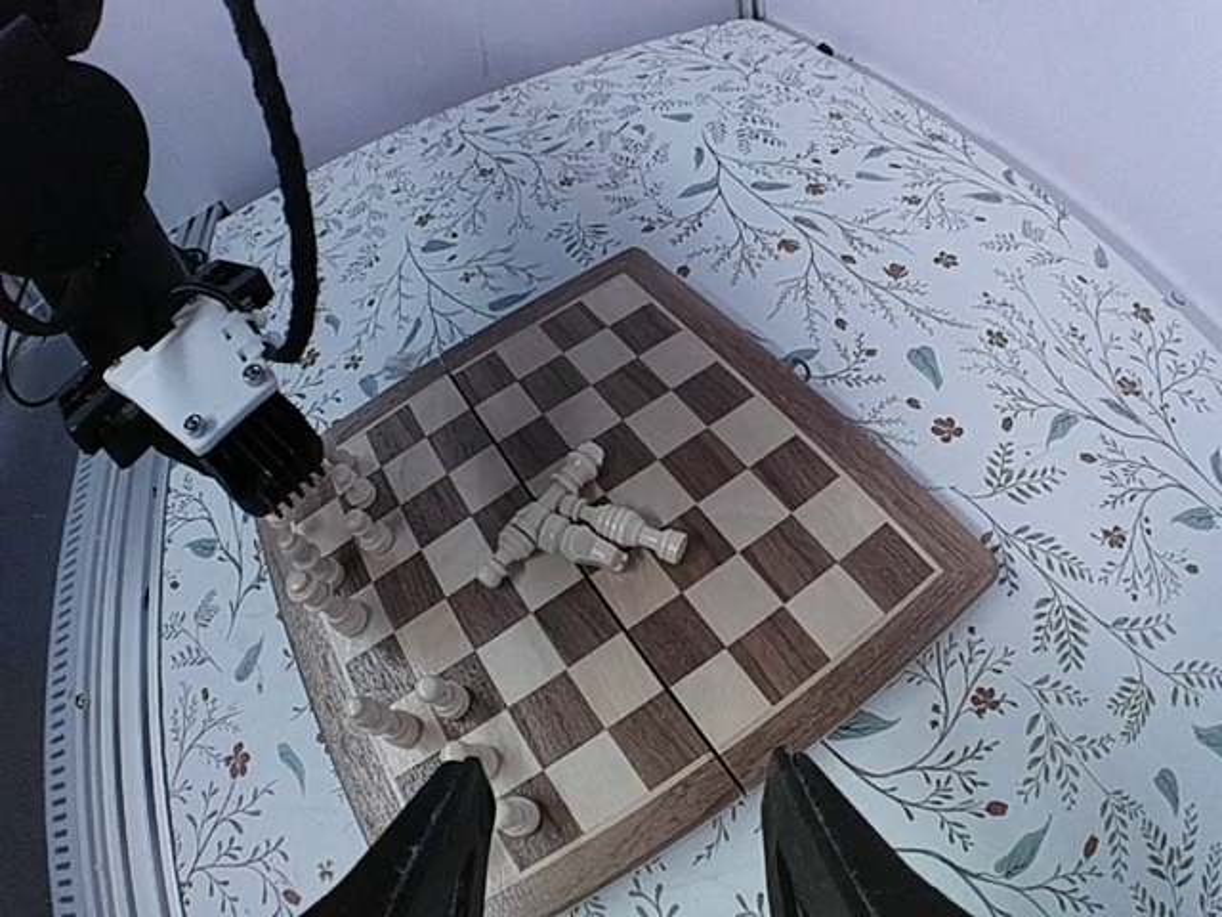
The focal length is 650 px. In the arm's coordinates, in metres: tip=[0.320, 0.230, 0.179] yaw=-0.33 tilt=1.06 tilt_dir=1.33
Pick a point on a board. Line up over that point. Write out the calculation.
Board: at (638, 692)
Where the gripper would land: (690, 824)
Offset right in the image ≈ -0.018 m
Offset up in the image ≈ 0.054 m
Image right, in the arm's axes = (cos(yaw), sin(yaw)) = (cos(-0.33), sin(-0.33)) = (0.946, -0.324)
Image up, in the arm's axes = (-sin(yaw), cos(yaw)) = (0.324, 0.946)
Move = offset right × image right + offset up × image up = -0.018 × (0.946, -0.324) + 0.054 × (0.324, 0.946) = (0.000, 0.057) m
New position = tip + move = (0.320, 0.230) + (0.000, 0.057) = (0.320, 0.287) m
Length of the move = √(0.000² + 0.057²) = 0.057 m
Lined up before moving (within 0.02 m)? 0.057 ≥ 0.02, so no
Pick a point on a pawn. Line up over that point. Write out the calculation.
Pawn: at (443, 696)
Where the gripper would land: (690, 824)
Offset right in the image ≈ -0.091 m
Offset up in the image ≈ 0.051 m
Image right, in the arm's axes = (cos(yaw), sin(yaw)) = (cos(-0.33), sin(-0.33)) = (0.946, -0.324)
Image up, in the arm's axes = (-sin(yaw), cos(yaw)) = (0.324, 0.946)
Move = offset right × image right + offset up × image up = -0.091 × (0.946, -0.324) + 0.051 × (0.324, 0.946) = (-0.070, 0.078) m
New position = tip + move = (0.320, 0.230) + (-0.070, 0.078) = (0.250, 0.308) m
Length of the move = √((-0.070)² + 0.078²) = 0.105 m
Lined up before moving (within 0.02 m)? 0.105 ≥ 0.02, so no
